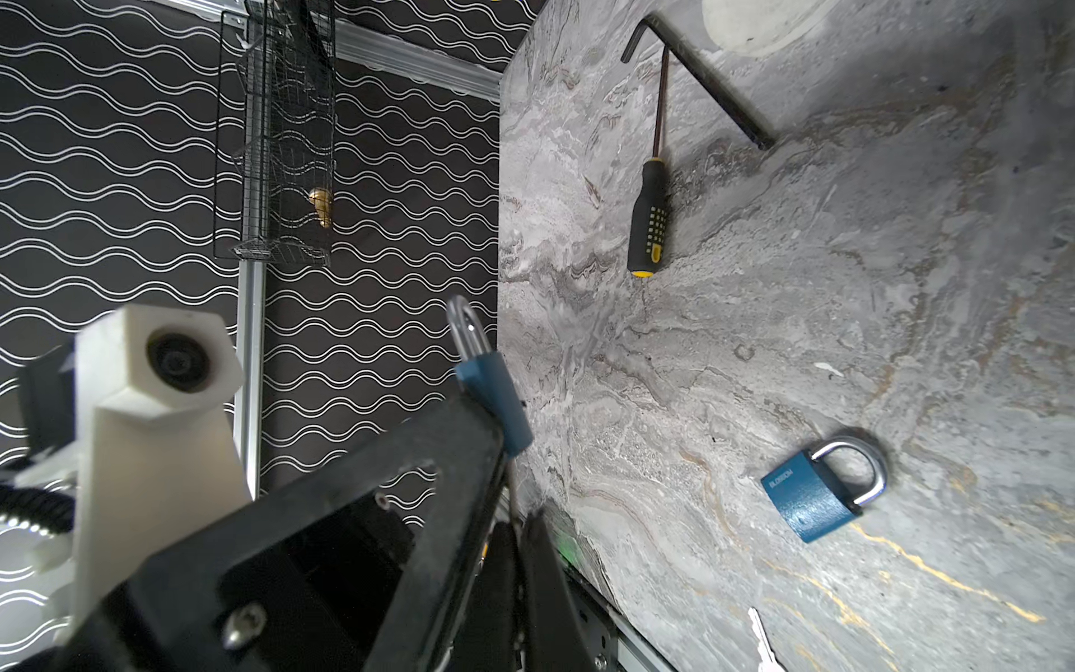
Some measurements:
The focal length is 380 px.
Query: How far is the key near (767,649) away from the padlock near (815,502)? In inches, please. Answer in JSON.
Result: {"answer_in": 4.3}
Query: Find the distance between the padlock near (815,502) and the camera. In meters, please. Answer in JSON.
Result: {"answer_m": 0.208}
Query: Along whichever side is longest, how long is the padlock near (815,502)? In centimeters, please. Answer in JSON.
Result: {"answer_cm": 6.1}
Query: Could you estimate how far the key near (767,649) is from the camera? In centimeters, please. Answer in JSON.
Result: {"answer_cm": 24.3}
